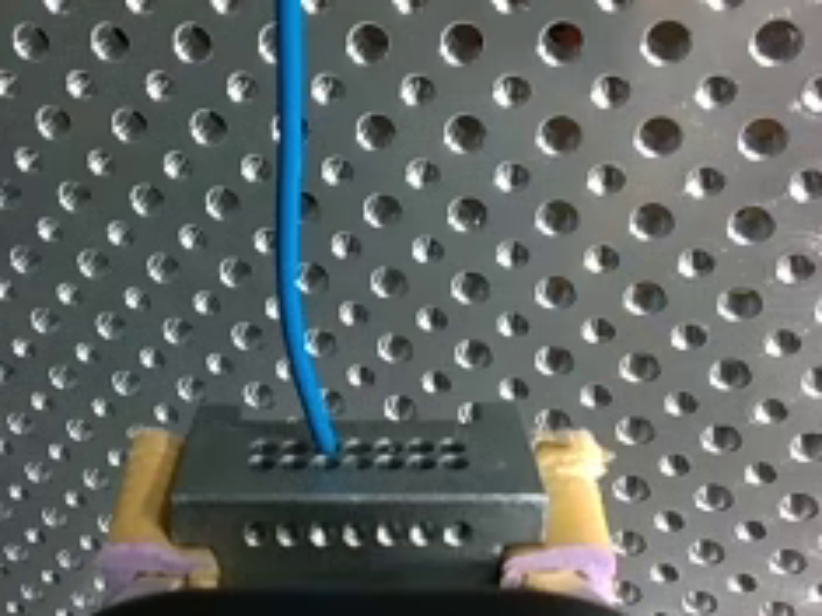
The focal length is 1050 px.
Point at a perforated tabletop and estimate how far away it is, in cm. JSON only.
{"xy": [739, 222], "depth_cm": 22.7}
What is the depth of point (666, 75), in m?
0.211
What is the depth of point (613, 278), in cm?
24.0
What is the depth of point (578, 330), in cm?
25.1
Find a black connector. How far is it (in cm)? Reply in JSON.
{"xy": [372, 505], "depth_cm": 11.5}
